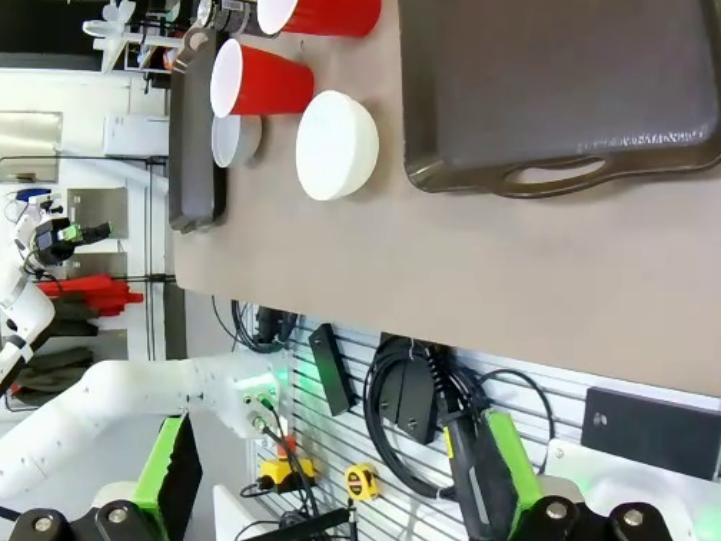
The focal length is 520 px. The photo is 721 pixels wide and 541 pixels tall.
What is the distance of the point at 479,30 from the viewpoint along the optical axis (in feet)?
1.301

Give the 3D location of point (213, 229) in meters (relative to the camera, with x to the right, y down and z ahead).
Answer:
(-0.263, -0.074, 0.906)

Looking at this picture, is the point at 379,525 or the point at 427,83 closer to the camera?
the point at 427,83

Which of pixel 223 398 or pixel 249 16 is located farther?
pixel 223 398

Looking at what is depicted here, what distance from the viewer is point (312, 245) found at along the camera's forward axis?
630mm

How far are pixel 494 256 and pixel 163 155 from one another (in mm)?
3795

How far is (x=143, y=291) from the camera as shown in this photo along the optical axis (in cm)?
397.1

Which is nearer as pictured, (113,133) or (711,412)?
(711,412)

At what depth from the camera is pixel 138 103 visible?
3772 millimetres

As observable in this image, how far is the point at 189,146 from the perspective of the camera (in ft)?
3.317

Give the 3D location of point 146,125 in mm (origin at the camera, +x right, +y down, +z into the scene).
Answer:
(-1612, -1116, 3610)

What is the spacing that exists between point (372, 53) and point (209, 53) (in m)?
0.517

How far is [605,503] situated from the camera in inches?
17.14

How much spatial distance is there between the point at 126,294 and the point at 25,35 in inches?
91.30

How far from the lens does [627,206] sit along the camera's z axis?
1.030ft

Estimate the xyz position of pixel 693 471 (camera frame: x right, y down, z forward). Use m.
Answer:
(0.305, 0.178, 0.378)

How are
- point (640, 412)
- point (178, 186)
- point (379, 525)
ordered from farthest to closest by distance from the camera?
point (178, 186) > point (379, 525) > point (640, 412)

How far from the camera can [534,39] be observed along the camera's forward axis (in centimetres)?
35.4

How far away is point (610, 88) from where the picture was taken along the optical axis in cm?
31.0

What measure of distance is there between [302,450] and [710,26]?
924 mm

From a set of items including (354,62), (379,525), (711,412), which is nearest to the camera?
(711,412)

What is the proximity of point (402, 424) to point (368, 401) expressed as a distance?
0.071 meters

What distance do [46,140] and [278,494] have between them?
366.7 centimetres
